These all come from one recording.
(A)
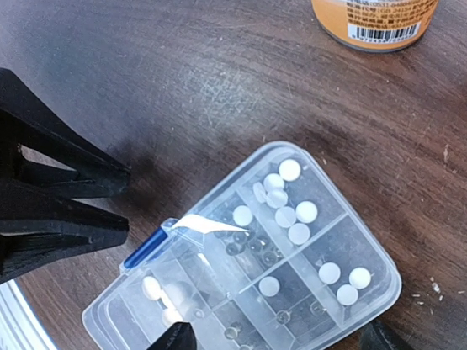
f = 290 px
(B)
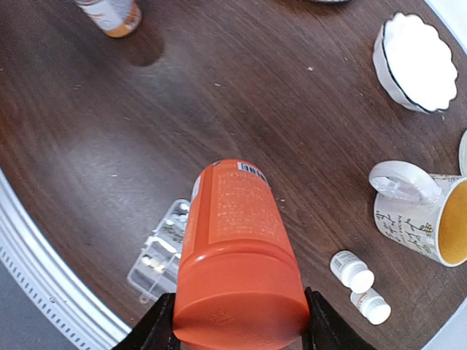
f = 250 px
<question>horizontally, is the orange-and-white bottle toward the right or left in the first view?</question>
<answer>right</answer>
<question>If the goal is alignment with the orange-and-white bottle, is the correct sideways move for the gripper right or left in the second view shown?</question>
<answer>left</answer>
